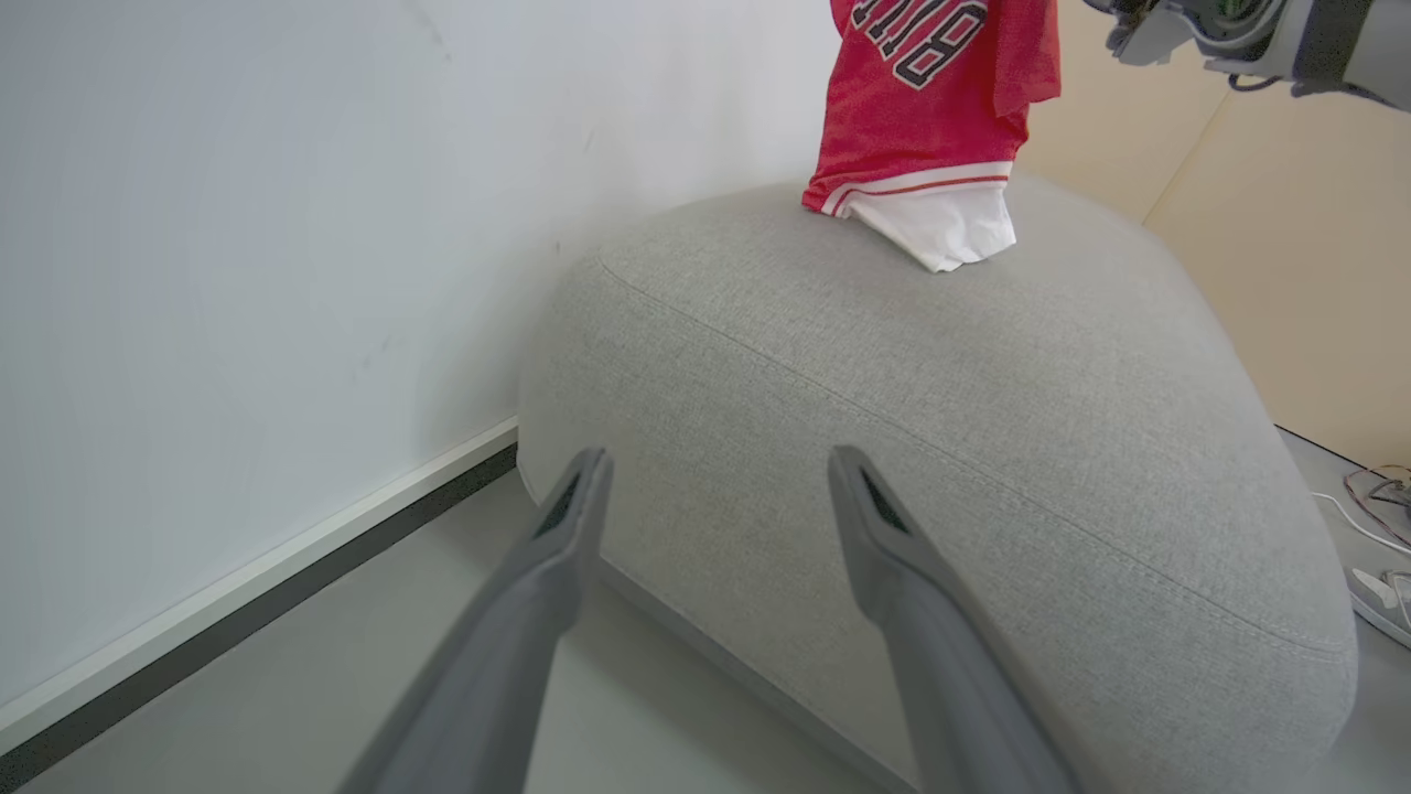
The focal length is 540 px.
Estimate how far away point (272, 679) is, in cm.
41.2
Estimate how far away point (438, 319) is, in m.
0.45
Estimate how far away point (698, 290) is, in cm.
35.3
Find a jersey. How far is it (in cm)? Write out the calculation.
Pixel: (926, 100)
Edge pixels: (824, 111), (1026, 140)
Size in pixels = √((1026 - 824)² + (140 - 111)²) = 204 px
Actual size ≈ 14.3 cm
Distance from the camera = focal length · actual size / size in pixels = 540 · 14.3 / 204 = 37.9 cm
